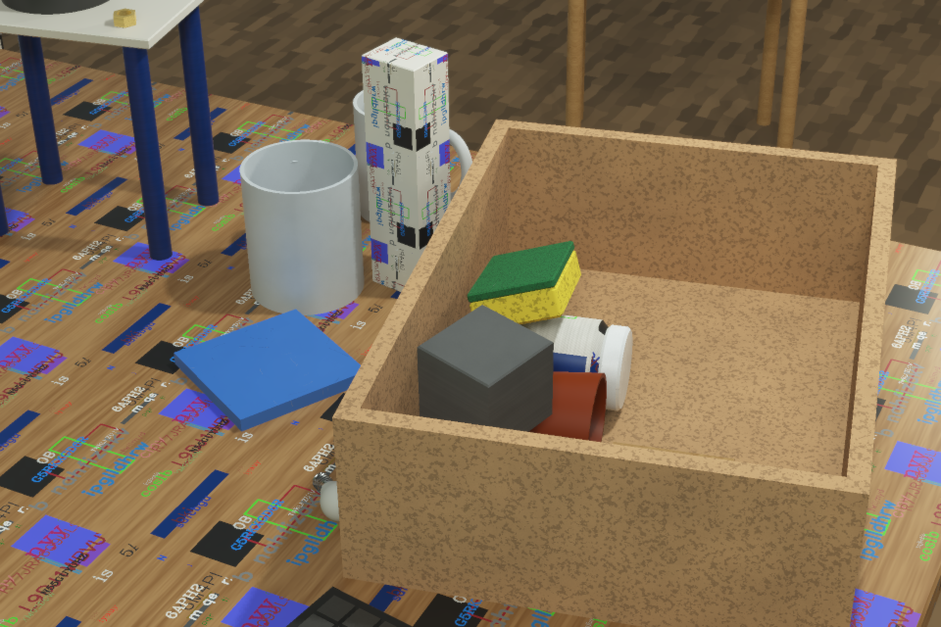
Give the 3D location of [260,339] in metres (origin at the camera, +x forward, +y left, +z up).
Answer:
(1.215, 0.154, -0.019)

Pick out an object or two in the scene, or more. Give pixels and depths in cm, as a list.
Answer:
- block [486,373]: 98.2 cm
- tile [268,368]: 118.2 cm

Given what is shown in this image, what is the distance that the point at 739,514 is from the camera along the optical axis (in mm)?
908

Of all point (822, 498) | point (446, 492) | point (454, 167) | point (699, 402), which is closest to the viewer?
point (822, 498)

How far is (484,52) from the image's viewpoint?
3683mm

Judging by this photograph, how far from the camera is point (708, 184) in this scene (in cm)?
124.1

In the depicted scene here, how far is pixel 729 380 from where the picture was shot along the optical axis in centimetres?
117.5

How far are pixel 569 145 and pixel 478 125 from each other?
213.3cm

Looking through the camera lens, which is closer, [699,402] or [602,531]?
[602,531]

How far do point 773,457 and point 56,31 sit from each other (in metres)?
0.613

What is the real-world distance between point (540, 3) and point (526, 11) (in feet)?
0.192

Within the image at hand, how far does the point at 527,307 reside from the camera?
3.565 ft

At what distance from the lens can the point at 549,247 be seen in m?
1.160

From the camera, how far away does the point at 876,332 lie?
101.2cm

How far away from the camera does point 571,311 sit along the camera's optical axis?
125.6 centimetres

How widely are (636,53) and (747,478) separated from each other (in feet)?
9.391

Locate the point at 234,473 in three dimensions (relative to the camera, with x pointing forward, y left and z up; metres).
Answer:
(1.096, 0.156, -0.106)

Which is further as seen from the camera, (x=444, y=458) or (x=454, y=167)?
(x=454, y=167)
